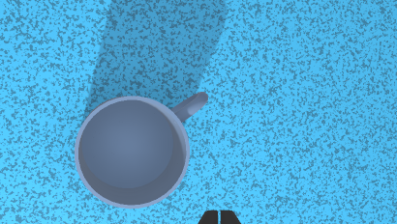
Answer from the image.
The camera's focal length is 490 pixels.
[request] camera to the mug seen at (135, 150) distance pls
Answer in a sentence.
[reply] The camera sees the mug seen at (135, 150) at a depth of 47.0cm.
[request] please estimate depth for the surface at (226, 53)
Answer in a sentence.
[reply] The depth of the surface at (226, 53) is 48.9cm.
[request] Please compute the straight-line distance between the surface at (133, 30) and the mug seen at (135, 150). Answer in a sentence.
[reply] The real-world distance between the surface at (133, 30) and the mug seen at (135, 150) is approximately 11.3cm.
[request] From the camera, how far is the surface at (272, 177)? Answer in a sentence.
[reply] The camera sees the surface at (272, 177) at a depth of 50.2cm.
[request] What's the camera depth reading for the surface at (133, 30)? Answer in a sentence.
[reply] The depth at the surface at (133, 30) is 47.1cm.
